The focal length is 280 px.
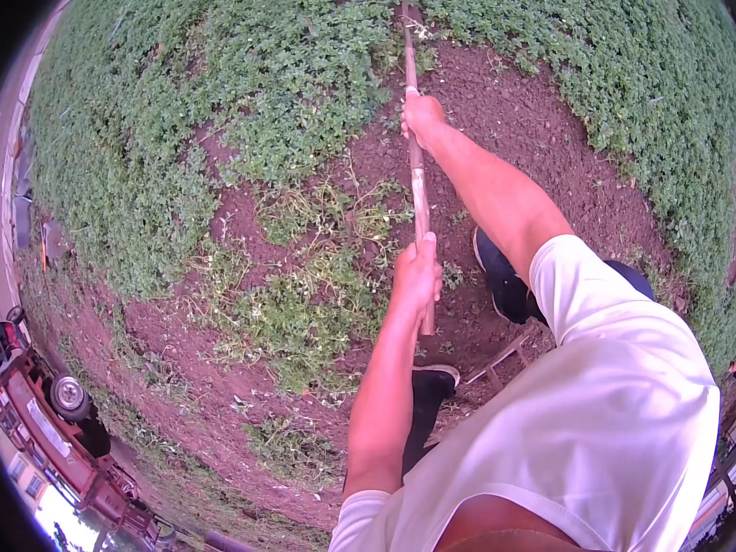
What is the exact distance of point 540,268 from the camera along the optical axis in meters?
0.228

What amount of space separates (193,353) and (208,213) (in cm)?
63.3

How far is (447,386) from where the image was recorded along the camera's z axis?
0.729 metres

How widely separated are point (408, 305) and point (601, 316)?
252mm

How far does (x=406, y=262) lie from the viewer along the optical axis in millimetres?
397

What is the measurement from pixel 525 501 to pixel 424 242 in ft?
1.155

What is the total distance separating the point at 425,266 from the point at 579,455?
0.309 metres

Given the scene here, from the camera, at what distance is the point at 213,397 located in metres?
1.018

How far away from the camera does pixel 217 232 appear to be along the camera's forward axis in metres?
0.741

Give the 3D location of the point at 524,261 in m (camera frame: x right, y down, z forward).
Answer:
(0.165, -0.015, 0.265)

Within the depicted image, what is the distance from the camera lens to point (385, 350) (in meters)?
0.373

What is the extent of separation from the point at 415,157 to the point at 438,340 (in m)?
0.538

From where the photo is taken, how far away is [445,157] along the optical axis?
0.363 meters

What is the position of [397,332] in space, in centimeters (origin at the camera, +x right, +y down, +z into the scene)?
(3.9, 7.6, 37.4)

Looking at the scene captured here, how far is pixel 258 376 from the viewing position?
2.954ft

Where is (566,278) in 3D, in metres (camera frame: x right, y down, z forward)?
(0.167, 0.003, 0.196)

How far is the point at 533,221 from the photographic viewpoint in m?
0.264
